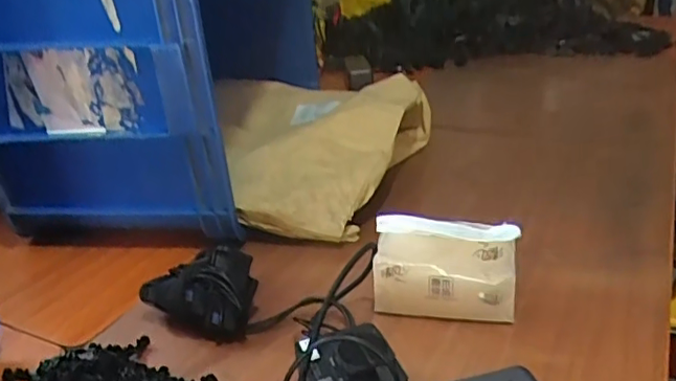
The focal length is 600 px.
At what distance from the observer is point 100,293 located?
66.3cm

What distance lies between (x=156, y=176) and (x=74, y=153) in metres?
0.100

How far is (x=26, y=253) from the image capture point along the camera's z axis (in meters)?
0.783

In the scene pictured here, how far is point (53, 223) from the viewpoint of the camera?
2.504ft

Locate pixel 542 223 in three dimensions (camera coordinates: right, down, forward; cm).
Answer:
(24.5, 4.0, 71.5)

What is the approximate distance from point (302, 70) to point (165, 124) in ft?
2.156

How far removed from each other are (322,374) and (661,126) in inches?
33.03

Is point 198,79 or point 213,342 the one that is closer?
point 213,342

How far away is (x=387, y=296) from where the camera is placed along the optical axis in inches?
22.86

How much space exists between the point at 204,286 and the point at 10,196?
35.5cm

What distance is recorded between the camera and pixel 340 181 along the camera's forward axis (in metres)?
0.743

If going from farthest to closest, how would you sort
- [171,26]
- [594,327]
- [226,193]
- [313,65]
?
[313,65] > [226,193] > [171,26] > [594,327]

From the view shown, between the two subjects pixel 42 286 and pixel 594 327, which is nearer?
pixel 594 327

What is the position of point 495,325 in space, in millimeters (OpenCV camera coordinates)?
(149, 127, 565)

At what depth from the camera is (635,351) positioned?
52.8cm

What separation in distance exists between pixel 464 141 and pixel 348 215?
0.416 metres

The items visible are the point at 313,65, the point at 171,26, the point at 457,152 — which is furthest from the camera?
the point at 313,65

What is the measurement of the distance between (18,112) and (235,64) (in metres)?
0.672

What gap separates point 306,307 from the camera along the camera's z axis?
1.924 ft

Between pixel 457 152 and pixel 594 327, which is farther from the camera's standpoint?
pixel 457 152

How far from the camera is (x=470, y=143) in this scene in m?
1.036

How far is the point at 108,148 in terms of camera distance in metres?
0.695

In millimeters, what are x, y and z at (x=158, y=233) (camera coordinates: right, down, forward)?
(-228, 55, 757)
